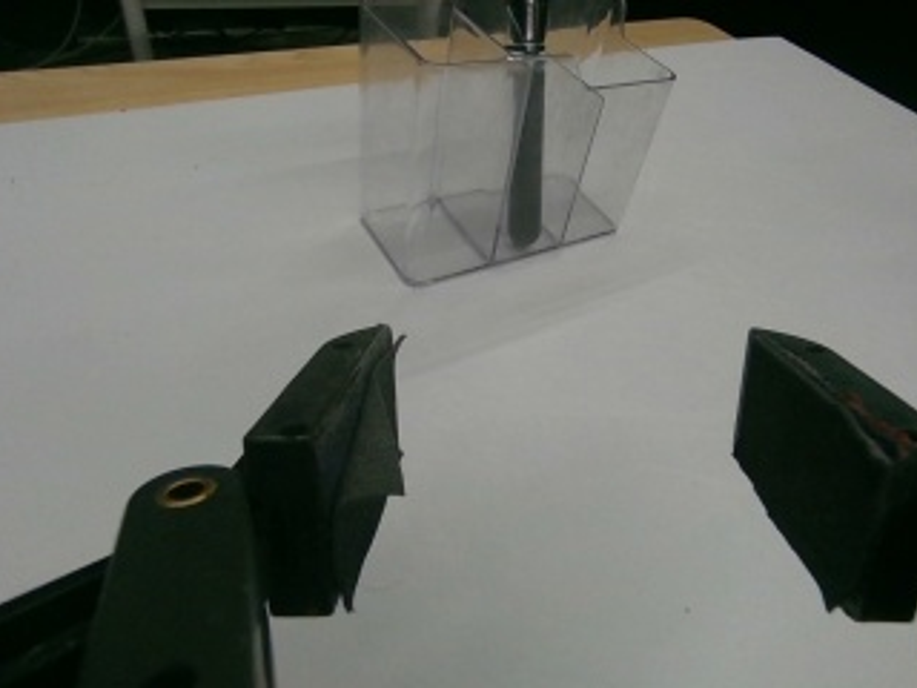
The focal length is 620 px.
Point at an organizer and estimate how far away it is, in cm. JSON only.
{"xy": [505, 133], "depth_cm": 24.1}
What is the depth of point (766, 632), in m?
0.201
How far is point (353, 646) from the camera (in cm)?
17.5
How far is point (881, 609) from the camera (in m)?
0.073
